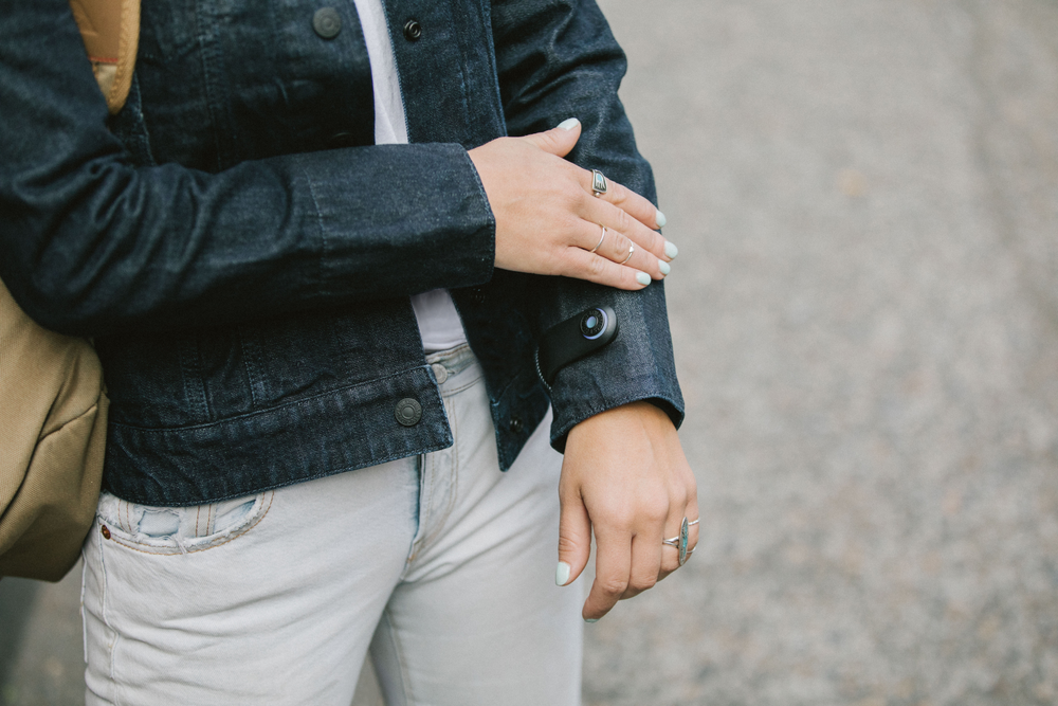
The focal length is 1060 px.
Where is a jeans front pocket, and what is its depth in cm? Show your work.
Position in the image: (181, 524)
Edges: (101, 528), (263, 518)
Apparent span = sqrt((263 - 101)^2 + (528 - 518)^2) = 162 px
Actual span: about 11.0 cm
Distance = focal length * actual span / apparent span = 1060 * 11.0 / 162 = 72.0 cm
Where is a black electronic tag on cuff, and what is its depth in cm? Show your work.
Position in the image: (575, 340)
Edges: (536, 367), (614, 312)
Apparent span = sqrt((614 - 536)^2 + (367 - 312)^2) = 95 px
Actual span: about 7.1 cm
Distance = focal length * actual span / apparent span = 1060 * 7.1 / 95 = 79.2 cm
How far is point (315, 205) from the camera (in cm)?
65.8
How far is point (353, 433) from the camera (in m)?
0.732
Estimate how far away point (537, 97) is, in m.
0.829
